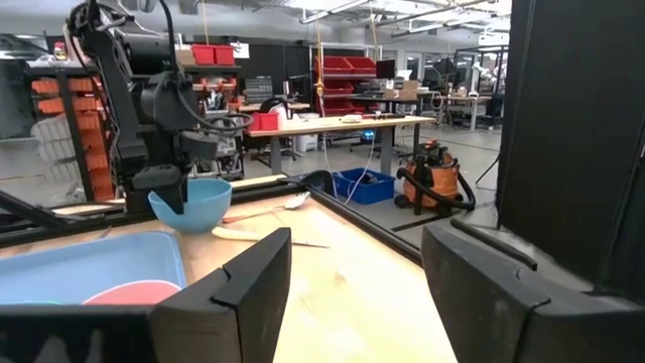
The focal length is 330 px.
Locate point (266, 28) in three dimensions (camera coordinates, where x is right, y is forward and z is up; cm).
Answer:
(-87.7, 493.7, 235.7)

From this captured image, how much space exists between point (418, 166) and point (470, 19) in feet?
13.403

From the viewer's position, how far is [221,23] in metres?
4.676

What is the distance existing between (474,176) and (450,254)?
386.8 cm

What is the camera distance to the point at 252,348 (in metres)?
0.067

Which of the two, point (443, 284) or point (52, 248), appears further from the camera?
point (52, 248)

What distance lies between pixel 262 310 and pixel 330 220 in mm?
571

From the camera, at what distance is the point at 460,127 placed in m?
6.404

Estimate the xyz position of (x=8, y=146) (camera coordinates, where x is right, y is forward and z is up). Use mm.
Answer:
(-4045, 4113, 463)

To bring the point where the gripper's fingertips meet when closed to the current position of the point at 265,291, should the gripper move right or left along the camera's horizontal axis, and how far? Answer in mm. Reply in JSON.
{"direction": "left", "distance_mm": 24}

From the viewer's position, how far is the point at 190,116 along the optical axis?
463 mm

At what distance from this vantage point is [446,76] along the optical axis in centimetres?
541.9

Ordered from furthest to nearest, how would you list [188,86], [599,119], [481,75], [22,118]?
[481,75], [22,118], [599,119], [188,86]

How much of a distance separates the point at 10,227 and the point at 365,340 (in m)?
0.652

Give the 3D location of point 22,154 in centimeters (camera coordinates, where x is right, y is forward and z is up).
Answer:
(-360.0, 382.8, 33.5)

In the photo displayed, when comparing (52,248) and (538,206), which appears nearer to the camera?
(52,248)

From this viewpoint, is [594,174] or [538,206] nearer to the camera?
[594,174]

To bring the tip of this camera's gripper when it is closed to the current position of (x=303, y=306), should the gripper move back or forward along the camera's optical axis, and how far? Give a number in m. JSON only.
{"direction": "forward", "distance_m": 0.296}

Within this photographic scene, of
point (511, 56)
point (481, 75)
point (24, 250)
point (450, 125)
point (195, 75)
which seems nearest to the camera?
point (24, 250)

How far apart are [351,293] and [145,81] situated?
41.4 centimetres

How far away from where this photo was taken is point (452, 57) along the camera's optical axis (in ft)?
18.144

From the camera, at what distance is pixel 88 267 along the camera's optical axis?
0.482 m

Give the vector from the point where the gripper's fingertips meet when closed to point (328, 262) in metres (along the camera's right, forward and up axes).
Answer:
(-0.004, 0.388, -0.104)

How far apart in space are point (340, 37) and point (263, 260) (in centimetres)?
576.2

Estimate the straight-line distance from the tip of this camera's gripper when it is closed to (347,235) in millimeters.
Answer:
479

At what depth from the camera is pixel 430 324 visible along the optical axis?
37.2 cm

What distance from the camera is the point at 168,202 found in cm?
52.7
